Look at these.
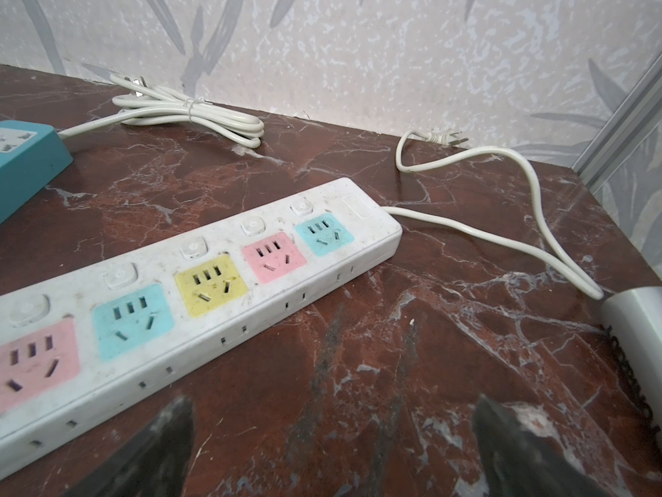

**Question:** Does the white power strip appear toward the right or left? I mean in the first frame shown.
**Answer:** left

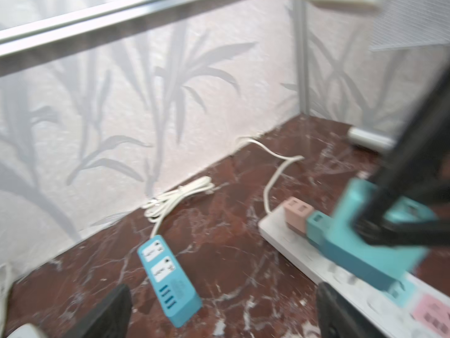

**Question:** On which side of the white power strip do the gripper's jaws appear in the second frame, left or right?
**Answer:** left

